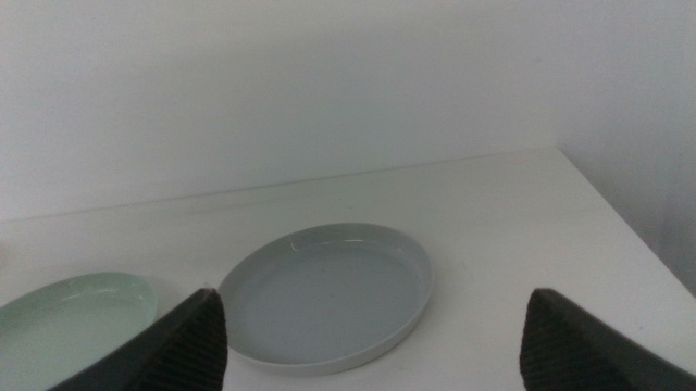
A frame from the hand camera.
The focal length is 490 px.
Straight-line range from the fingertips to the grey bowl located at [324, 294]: 31.0 centimeters.
